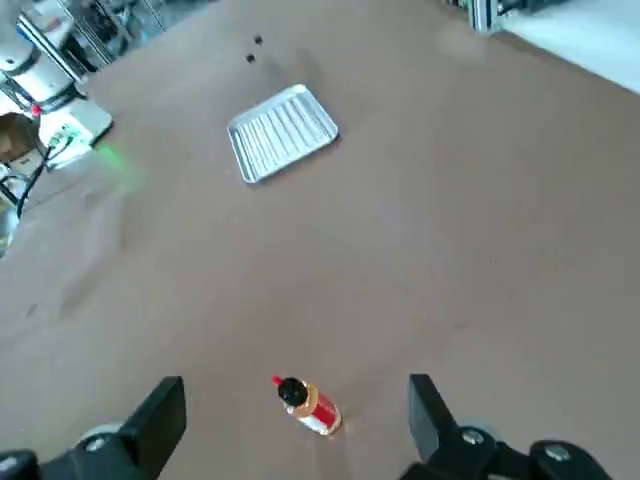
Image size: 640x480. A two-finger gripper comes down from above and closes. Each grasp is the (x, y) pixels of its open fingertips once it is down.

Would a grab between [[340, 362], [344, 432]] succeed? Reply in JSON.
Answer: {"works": false, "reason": "misses"}

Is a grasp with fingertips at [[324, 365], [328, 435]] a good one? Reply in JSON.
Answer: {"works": false, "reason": "slips"}

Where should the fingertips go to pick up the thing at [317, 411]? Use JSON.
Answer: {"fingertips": [[288, 427], [322, 377]]}

